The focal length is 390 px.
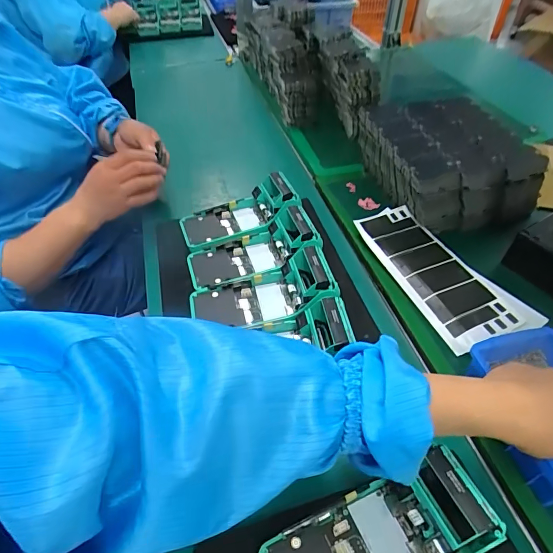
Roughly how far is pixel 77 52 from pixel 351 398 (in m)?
1.407

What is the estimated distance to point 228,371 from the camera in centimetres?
24.5

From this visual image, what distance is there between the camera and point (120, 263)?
0.747 m

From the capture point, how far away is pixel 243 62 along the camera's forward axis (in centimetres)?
123.4

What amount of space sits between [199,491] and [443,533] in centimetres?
19.4

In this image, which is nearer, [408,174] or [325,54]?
[408,174]

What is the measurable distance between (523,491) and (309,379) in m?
0.244

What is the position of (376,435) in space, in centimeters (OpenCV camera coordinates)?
(6.5, 10.4, 25.4)

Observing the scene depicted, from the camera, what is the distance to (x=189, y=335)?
0.274 metres

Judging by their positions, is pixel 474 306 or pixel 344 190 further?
pixel 344 190

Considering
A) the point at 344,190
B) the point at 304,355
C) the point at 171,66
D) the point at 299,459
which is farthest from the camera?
the point at 171,66

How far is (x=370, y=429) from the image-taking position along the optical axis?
25.8 centimetres

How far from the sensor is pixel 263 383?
249 mm

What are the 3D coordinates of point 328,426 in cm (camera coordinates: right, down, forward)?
(3.4, 10.0, 25.7)

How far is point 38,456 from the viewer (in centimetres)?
18.0

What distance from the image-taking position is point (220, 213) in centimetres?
60.6

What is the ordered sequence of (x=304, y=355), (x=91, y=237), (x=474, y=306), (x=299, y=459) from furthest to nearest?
(x=91, y=237) > (x=474, y=306) > (x=304, y=355) > (x=299, y=459)

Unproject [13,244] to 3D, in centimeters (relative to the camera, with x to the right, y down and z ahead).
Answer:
(-38.1, -4.5, 57.6)

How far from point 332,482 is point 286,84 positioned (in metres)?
0.751

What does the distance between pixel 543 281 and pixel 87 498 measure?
1.754 ft

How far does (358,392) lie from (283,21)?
1.078 m

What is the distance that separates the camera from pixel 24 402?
0.615ft

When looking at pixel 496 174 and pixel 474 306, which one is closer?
pixel 474 306
